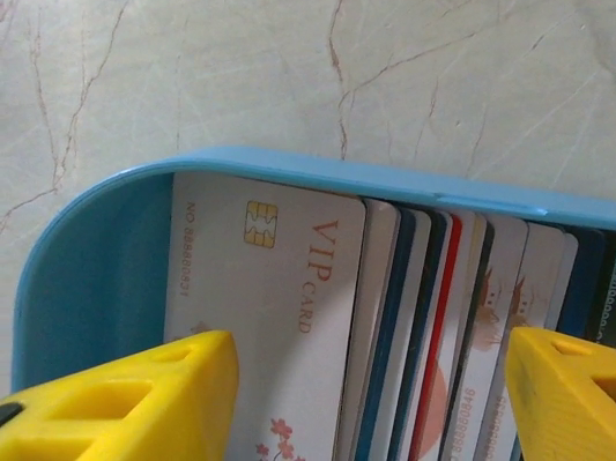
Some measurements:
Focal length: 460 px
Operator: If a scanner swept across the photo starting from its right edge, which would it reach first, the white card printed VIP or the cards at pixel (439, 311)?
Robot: The cards
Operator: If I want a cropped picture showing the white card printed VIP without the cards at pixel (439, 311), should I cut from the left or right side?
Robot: Right
